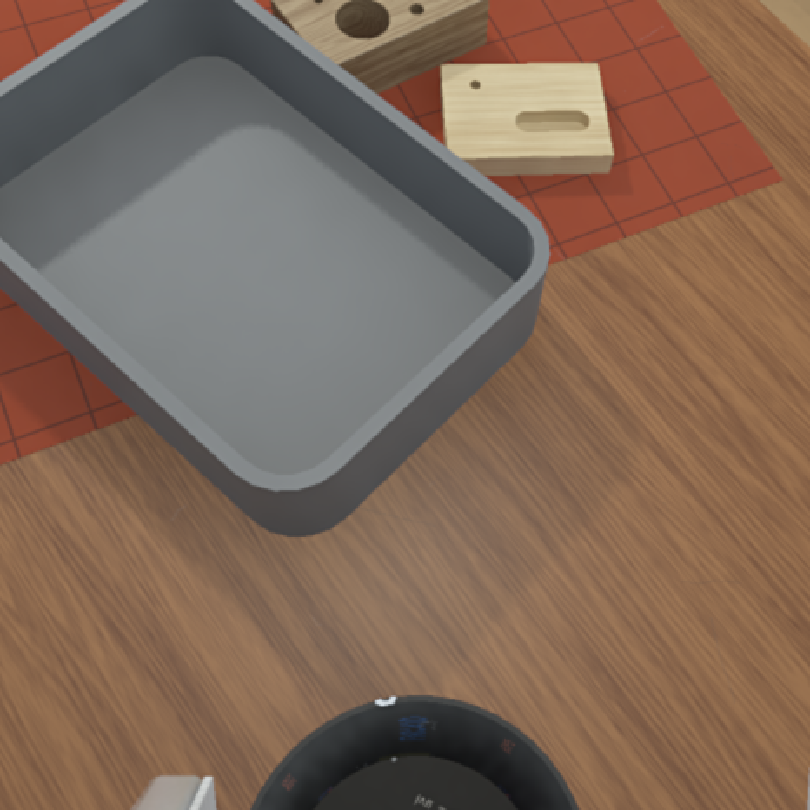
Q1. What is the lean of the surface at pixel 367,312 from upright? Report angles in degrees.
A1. 90 deg

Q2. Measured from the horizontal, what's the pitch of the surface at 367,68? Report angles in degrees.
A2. 90 deg

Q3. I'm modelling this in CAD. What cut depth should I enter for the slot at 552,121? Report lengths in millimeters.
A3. 8 mm

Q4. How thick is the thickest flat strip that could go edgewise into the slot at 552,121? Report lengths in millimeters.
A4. 13 mm

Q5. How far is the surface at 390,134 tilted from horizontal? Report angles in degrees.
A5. 90 deg

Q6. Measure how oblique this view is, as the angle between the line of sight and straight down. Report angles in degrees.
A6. 26 deg

